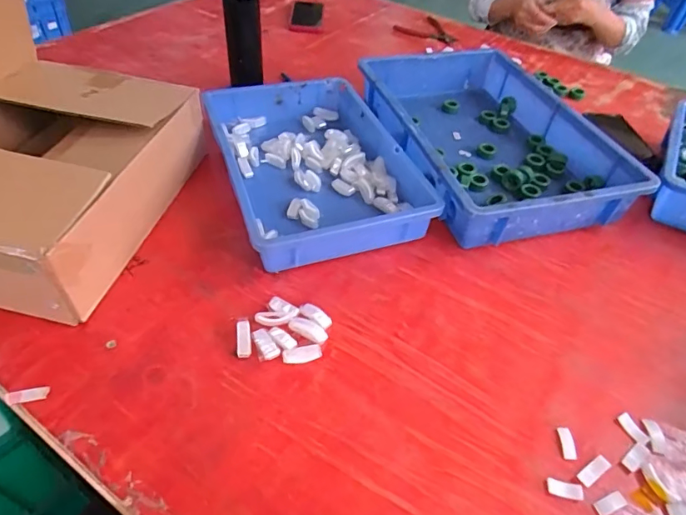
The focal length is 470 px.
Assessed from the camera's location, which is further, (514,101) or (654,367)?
(514,101)

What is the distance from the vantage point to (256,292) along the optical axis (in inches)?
21.62

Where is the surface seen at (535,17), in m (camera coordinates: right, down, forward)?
(0.472, -0.589, 1.163)

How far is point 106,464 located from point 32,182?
293 millimetres

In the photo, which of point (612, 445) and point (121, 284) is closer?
point (612, 445)

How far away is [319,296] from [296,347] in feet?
0.26

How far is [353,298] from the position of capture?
55.4cm

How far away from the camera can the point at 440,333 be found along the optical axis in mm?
530

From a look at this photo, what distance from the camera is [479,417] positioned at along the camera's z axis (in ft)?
1.53

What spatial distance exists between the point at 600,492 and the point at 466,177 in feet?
1.44

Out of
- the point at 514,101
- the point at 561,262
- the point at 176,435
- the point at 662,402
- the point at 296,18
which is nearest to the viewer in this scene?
the point at 176,435

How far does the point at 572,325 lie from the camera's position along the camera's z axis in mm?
556

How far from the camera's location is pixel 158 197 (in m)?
0.62

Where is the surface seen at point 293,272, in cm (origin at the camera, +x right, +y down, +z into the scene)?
(-6.1, 1.8, 57.7)

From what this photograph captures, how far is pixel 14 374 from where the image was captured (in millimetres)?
458

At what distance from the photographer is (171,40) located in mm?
1018

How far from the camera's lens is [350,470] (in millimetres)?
422

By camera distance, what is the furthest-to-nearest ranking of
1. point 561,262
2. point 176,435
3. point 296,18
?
point 296,18 → point 561,262 → point 176,435

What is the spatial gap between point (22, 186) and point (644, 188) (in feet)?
2.44

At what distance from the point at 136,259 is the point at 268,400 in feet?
0.81

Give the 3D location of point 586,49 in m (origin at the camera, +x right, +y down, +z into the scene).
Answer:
(0.678, -0.579, 1.324)

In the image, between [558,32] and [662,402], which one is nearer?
[662,402]

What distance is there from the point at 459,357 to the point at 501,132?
50.4cm
